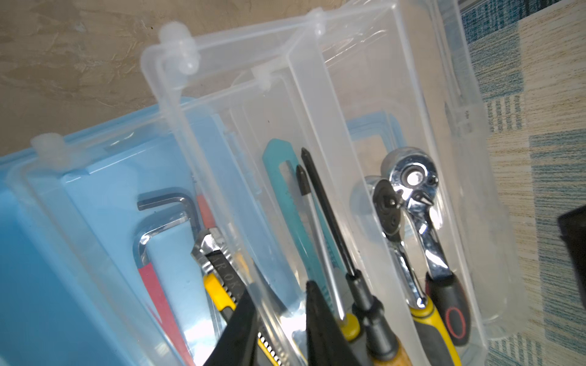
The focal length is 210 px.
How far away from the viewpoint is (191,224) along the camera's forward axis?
206 millimetres

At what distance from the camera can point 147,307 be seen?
0.618 feet

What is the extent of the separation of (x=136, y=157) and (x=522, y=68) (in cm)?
68.5

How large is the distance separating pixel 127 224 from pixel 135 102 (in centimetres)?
10.3

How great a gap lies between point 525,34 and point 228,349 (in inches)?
26.76

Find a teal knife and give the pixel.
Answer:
[278, 162]

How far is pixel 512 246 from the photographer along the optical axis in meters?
0.464

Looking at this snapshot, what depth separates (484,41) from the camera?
17.91 inches

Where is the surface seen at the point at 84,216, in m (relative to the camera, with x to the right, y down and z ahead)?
(-0.163, 0.031, 0.169)

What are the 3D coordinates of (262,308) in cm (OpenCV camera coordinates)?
(-1.2, 7.6, 12.7)

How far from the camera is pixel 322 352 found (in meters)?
0.061

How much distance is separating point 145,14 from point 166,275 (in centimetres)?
23.2

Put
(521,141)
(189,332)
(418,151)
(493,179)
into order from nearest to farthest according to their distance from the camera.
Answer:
(418,151) → (189,332) → (521,141) → (493,179)

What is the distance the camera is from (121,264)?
0.591 ft

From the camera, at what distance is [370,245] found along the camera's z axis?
0.107 metres

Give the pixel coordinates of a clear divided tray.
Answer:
(316, 95)

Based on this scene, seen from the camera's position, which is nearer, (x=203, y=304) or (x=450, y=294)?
(x=450, y=294)

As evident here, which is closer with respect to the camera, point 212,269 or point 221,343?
point 221,343

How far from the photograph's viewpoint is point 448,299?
5.20 inches
